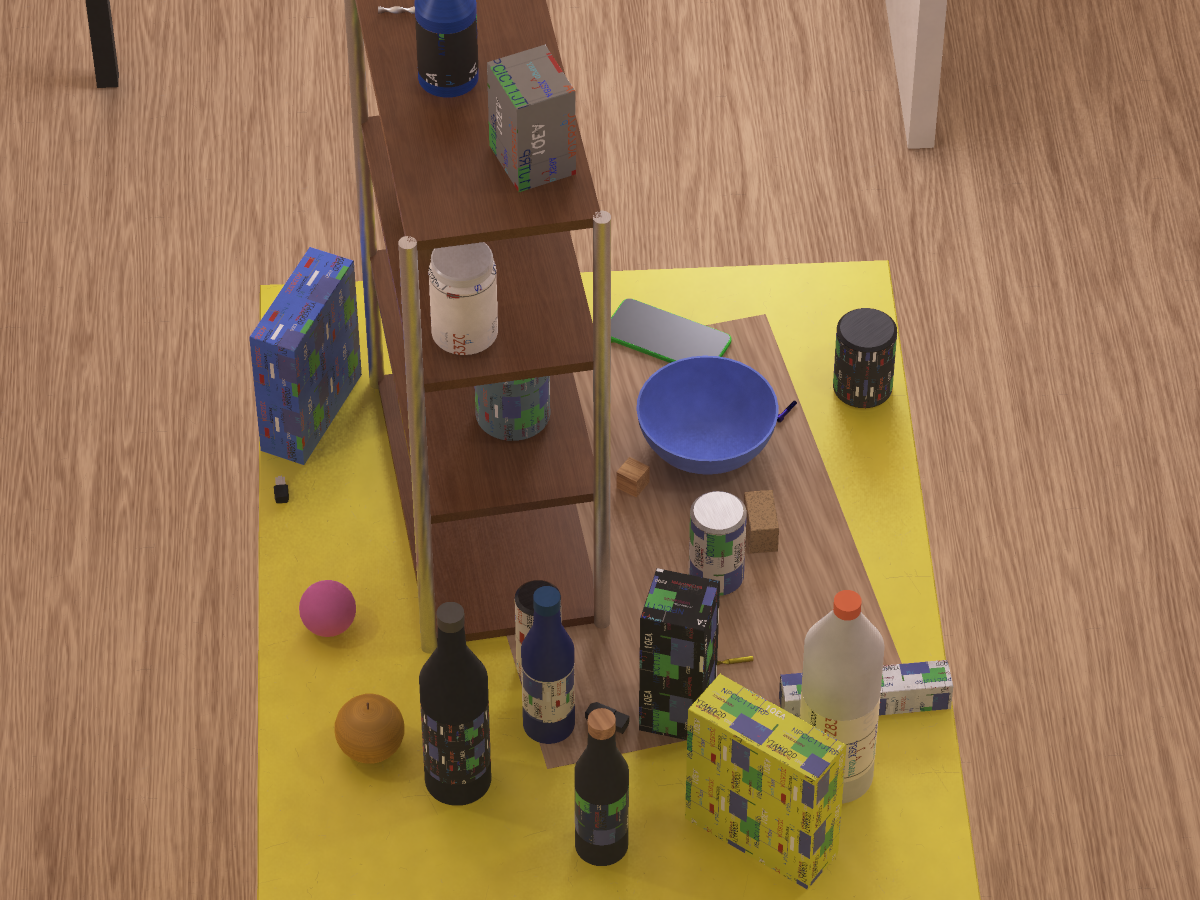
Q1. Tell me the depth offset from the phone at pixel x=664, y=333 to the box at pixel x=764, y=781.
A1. -0.64 m.

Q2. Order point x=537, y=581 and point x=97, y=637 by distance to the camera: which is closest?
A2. Point x=537, y=581.

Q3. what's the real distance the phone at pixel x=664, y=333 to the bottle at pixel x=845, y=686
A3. 0.77 m.

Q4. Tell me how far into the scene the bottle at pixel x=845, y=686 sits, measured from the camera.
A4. 4.25 m.

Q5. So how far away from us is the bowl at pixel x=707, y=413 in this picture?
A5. 4.80 m.

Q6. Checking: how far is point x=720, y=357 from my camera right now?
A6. 4.78 m.

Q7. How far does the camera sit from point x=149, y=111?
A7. 6.03 m.

